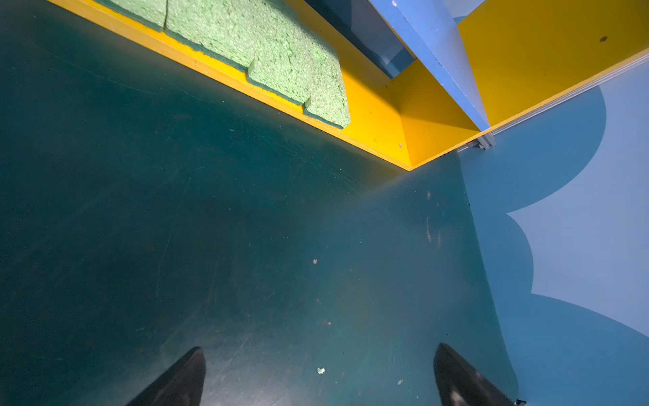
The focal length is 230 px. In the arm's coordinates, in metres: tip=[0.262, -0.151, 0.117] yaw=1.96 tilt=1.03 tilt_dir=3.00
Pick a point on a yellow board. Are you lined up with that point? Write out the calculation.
Yellow board: at (372, 122)
Where the gripper would land if it went straight down: (224, 340)
Offset right in the picture ≈ 0.197 m
Offset up in the picture ≈ 0.298 m
Picture right, in the arm's axes = (cos(yaw), sin(yaw)) = (cos(1.96), sin(1.96)) = (-0.379, 0.925)
Picture up, in the arm's axes = (-sin(yaw), cos(yaw)) = (-0.925, -0.379)
Move = offset right × picture right + offset up × picture up = 0.197 × (-0.379, 0.925) + 0.298 × (-0.925, -0.379) = (-0.350, 0.069) m
New position = tip + move = (0.262, -0.151) + (-0.350, 0.069) = (-0.088, -0.082) m
Length of the move = √((-0.350)² + 0.069²) = 0.357 m
Lined up (within 0.02 m)? 0.357 ≥ 0.02, so no
